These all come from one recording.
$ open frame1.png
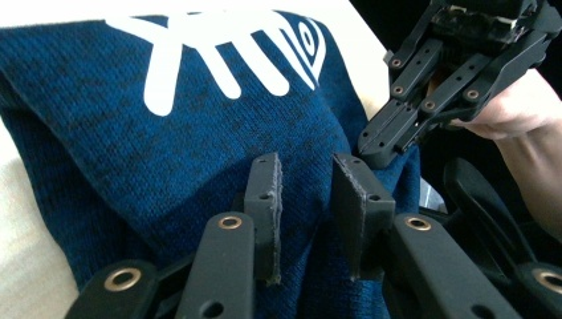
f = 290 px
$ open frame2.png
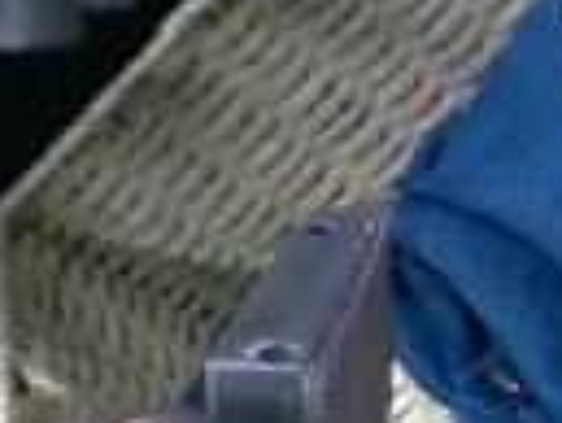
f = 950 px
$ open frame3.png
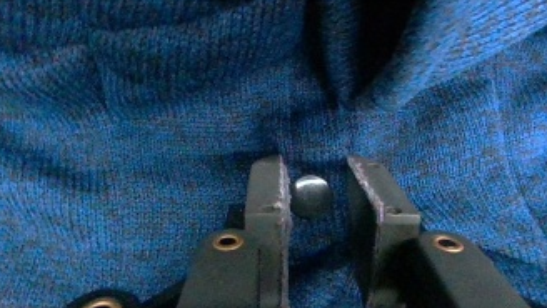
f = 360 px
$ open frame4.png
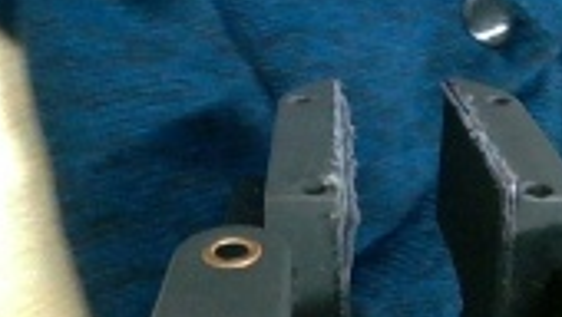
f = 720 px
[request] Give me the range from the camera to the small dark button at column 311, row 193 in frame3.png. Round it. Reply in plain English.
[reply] Looking through the camera, the small dark button at column 311, row 193 in frame3.png is about 10 centimeters away.
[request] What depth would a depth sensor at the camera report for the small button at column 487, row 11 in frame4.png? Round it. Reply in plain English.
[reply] The distance between the lens and the small button at column 487, row 11 in frame4.png is 18 centimeters.
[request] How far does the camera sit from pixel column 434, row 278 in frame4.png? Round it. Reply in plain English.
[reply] The z-distance from the camera to pixel column 434, row 278 in frame4.png is 12 centimeters.
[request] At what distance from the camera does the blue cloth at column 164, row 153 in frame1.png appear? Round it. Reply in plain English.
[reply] The blue cloth at column 164, row 153 in frame1.png lies at roughly 11 centimeters from the camera.
